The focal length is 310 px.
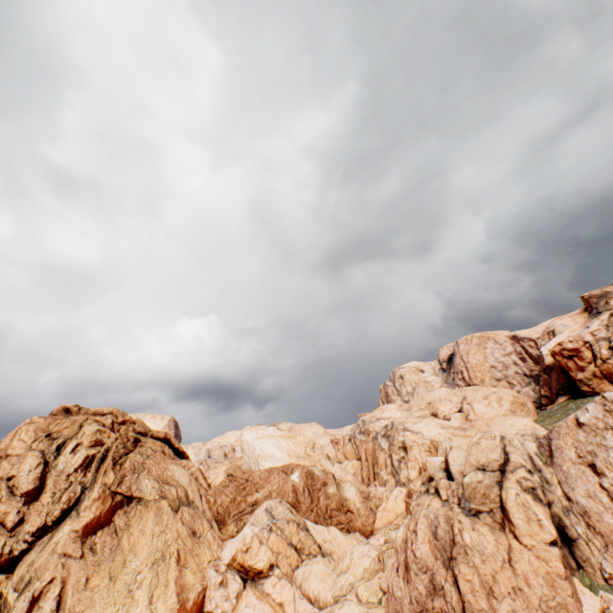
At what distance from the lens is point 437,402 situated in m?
78.5

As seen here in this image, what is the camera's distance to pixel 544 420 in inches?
2473

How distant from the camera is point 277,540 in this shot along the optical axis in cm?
3478

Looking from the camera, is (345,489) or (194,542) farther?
(345,489)

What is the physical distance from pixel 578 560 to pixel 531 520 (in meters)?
2.50

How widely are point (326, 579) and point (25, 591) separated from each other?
82.6 ft

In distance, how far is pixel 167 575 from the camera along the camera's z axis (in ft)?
94.0

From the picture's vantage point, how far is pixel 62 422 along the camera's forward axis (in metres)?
36.0

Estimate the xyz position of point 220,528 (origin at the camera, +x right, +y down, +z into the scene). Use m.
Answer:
(-11.13, 28.78, 39.78)

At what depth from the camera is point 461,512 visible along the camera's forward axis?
749 inches

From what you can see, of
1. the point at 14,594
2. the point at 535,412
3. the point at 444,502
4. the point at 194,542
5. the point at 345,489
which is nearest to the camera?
the point at 444,502

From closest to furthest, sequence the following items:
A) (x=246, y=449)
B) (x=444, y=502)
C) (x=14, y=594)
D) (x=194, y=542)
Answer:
(x=444, y=502) < (x=14, y=594) < (x=194, y=542) < (x=246, y=449)

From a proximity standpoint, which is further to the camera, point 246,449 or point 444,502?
point 246,449

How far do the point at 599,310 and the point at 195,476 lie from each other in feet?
308

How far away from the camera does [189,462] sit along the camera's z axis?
46.9 m

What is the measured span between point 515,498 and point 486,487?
2007 mm

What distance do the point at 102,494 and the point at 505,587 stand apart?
3444 centimetres

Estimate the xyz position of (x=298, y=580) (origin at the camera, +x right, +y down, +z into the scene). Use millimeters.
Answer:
(-855, 28818, 32188)

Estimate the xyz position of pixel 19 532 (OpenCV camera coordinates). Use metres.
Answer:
(-25.87, 20.34, 27.64)

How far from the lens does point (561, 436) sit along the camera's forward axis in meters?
18.3

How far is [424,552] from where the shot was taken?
18.8 metres

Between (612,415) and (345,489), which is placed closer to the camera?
(612,415)

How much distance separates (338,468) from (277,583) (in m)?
26.8
